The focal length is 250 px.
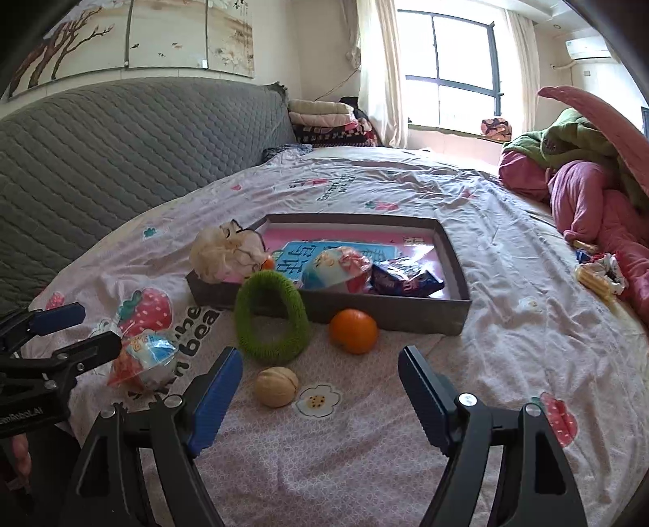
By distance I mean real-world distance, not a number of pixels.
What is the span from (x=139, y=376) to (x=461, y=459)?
0.217m

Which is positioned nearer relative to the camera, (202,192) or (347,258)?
(347,258)

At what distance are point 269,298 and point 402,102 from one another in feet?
9.150

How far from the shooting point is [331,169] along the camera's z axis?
0.828 meters

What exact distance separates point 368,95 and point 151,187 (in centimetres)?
241.7

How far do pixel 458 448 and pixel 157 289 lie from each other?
0.364 metres

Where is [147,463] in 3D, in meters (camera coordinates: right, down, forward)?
(-0.136, 0.140, 0.118)

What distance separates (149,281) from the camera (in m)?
0.315

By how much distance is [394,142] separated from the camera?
2.247 m

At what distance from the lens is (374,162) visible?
0.868 metres

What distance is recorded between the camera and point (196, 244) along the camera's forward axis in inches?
9.50

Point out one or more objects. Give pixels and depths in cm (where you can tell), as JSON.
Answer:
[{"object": "cream mesh pouch", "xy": [225, 253]}, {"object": "walnut", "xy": [276, 386], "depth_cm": 16.4}, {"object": "green fuzzy ring", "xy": [272, 316]}, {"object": "blue snack packet", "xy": [406, 280], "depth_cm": 22.5}, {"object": "grey shallow box", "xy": [390, 316], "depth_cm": 21.2}, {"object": "wrapped toy egg", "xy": [337, 270], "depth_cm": 22.1}]

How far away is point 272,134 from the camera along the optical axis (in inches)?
55.60

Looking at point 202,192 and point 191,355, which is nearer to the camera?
point 191,355

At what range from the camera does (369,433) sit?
0.144 meters

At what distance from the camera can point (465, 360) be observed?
6.96 inches

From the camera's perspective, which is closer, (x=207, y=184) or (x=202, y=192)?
(x=202, y=192)

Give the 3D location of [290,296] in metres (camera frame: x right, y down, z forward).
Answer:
(-0.027, 0.010, 0.206)
